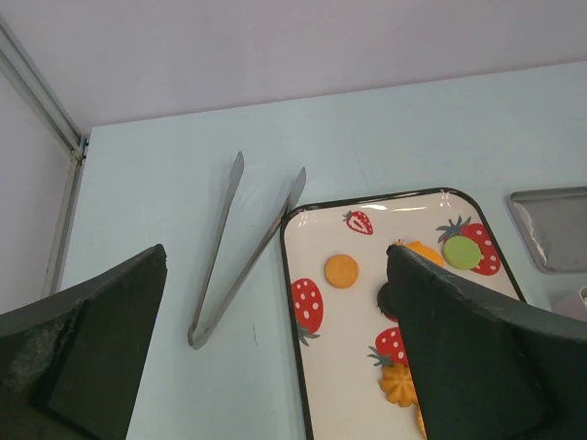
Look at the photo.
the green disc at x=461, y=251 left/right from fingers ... 22.9 cm right
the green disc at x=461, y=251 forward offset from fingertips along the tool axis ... 17.8 cm
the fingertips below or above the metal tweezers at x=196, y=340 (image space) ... above
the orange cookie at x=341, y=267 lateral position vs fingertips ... 7.9 cm right
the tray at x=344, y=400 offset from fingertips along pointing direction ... 1.5 cm
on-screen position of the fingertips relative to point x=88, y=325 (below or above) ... above
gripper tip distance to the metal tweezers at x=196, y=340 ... 33.4 cm
